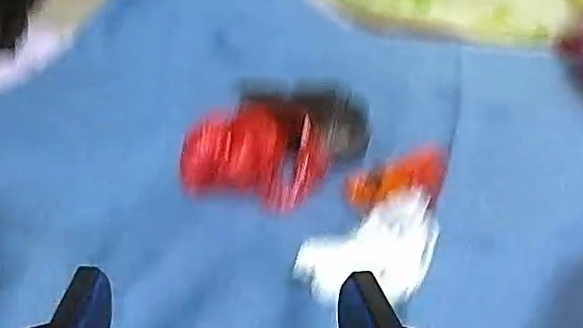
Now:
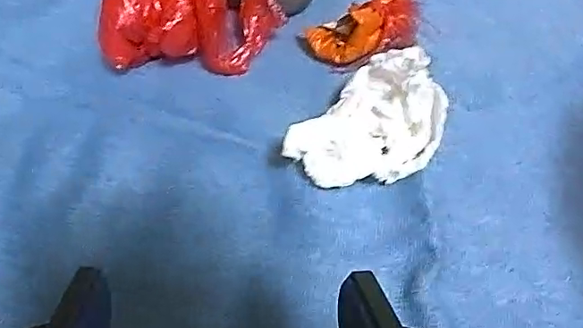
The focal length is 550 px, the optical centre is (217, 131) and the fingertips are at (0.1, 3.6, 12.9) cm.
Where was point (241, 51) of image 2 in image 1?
[291, 189]
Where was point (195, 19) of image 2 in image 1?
[256, 158]
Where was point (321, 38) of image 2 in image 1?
[359, 183]
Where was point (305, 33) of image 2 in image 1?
[349, 178]
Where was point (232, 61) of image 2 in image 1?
[282, 196]
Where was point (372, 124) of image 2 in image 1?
[374, 250]
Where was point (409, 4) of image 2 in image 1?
[440, 158]
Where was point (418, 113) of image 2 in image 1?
[415, 244]
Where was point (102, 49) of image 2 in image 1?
[180, 175]
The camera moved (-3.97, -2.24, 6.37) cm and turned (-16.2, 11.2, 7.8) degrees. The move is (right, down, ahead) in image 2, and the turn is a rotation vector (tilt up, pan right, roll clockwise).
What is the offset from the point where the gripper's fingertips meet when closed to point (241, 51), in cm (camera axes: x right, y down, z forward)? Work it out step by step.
Same point in image 1: (291, 189)
Lens distortion: small
Without the rotation = (291, 189) rotated by (16.2, -11.2, -7.8) degrees = (179, 29)
Parallax in x = 179 - 241 = -62 px
Pixels from centre = 179 - 217 = -38 px
Depth = (focal length × move right - pixels from centre × move ahead) / parallax = (550 × (-3.97) - (-38) × 6.37) / (-62) = (-2183.5 - (-242.06)) / (-62) = -1941.44 / (-62) = 31.3 cm
Right of the camera = (x - centre x) × depth / focal length = (241 - 217) × 31.3 / 550 = 1.4 cm
Down from the camera = (y - centre y) × depth / focal length = (51 - 131) × 31.3 / 550 = -4.6 cm
From the fingertips = (right, down, depth) - fingertips = (1.4, -4.6, 31.3) - (0.1, 3.6, 12.9) = (1.3, -8.2, 18.4) cm
Is that point where the fingertips would close? no
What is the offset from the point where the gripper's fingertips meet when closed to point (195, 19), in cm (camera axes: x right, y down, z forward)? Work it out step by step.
Same point in image 1: (256, 158)
Lens distortion: small
Without the rotation = (256, 158) rotated by (16.2, -11.2, -7.8) degrees = (140, 2)
Parallax in x = 140 - 195 = -55 px
Pixels from centre = 140 - 217 = -77 px
Depth = (focal length × move right - pixels from centre × move ahead) / parallax = (550 × (-3.97) - (-77) × 6.37) / (-55) = (-2183.5 - (-490.49)) / (-55) = -1693.01 / (-55) = 30.8 cm
Right of the camera ≈ -1.3 cm
Down from the camera ≈ -6.4 cm
From the fingertips = (right, down, depth) - fingertips = (-1.3, -6.4, 30.8) - (0.1, 3.6, 12.9) = (-1.4, -10.0, 17.9) cm
Is that point where the fingertips would close? no
